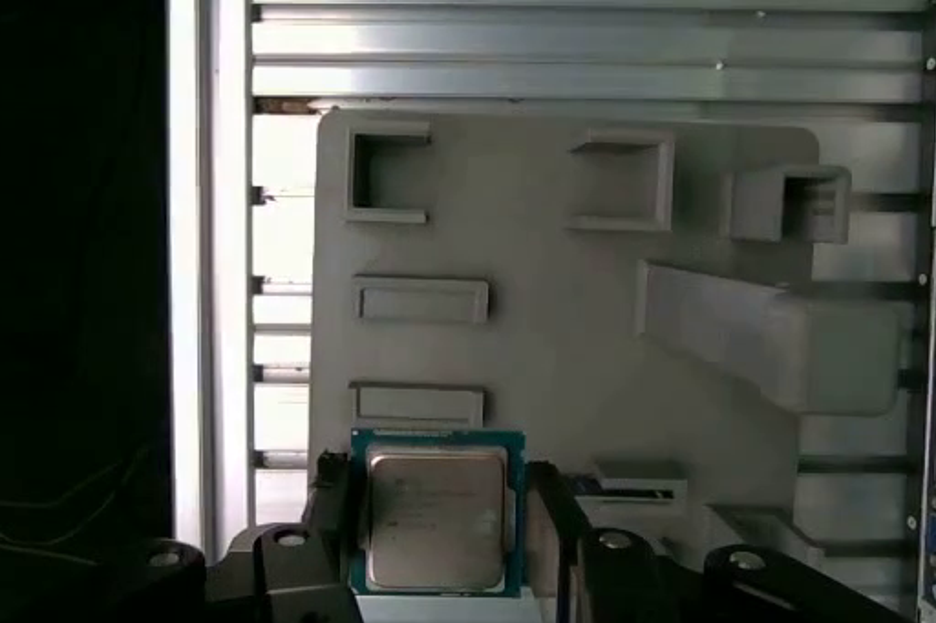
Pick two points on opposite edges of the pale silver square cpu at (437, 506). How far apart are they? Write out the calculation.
True size ≈ 3.2 cm
Endpoints: (437, 446), (437, 591)
Size in pixels = 591 − 446 = 145 px
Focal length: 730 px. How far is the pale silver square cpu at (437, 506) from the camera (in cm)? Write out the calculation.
Distance from the camera = focal length × true size ÷ size in pixels = 730 × 3.2 ÷ 145 = 16.1 cm
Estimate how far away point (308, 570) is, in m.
0.102
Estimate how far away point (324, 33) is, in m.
0.317
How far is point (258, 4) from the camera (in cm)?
31.6
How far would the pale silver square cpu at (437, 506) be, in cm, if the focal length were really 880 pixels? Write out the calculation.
Distance from the camera = focal length × true size ÷ size in pixels = 880 × 3.2 ÷ 145 = 19.4 cm
